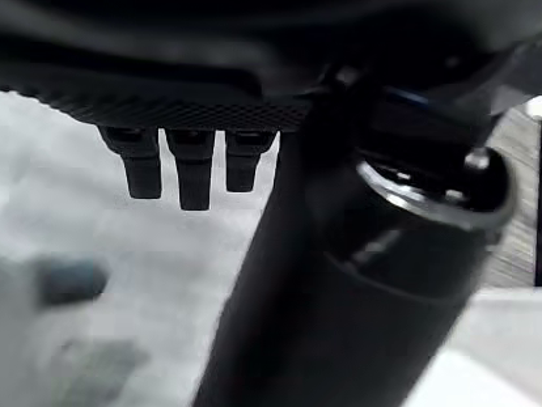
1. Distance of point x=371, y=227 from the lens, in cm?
Around 6.5cm
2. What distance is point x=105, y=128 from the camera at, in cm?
Around 9.7cm
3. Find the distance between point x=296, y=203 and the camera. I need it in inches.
Around 2.8in
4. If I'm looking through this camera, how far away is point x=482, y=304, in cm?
Around 36.4cm
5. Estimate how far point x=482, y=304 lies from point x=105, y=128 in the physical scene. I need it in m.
Around 0.364m
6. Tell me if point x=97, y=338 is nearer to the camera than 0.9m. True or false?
True
